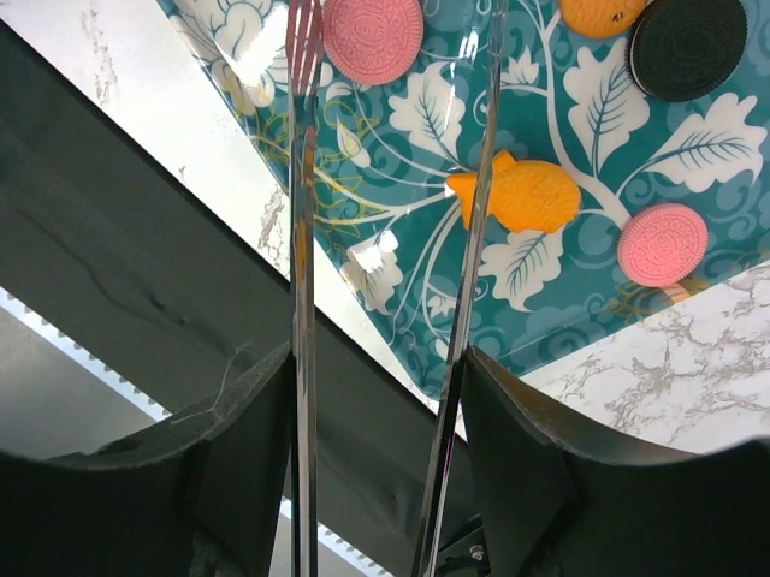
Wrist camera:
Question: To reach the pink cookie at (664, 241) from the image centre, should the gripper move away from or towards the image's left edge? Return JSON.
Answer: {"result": "away from"}

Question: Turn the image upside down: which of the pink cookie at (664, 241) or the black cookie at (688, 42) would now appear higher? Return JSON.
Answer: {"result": "the pink cookie"}

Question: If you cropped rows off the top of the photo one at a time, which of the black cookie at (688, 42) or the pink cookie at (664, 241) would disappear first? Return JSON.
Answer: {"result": "the black cookie"}

